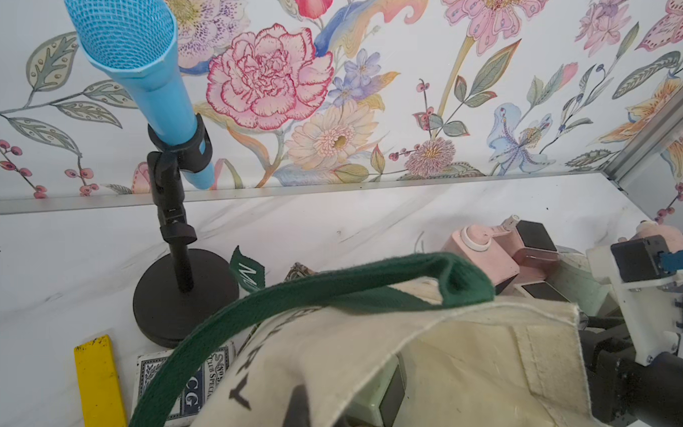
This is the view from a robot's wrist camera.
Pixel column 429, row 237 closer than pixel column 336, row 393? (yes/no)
No
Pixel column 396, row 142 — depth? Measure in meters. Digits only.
0.538
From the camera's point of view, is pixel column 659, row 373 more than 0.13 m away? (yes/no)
Yes
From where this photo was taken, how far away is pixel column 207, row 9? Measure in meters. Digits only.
0.334
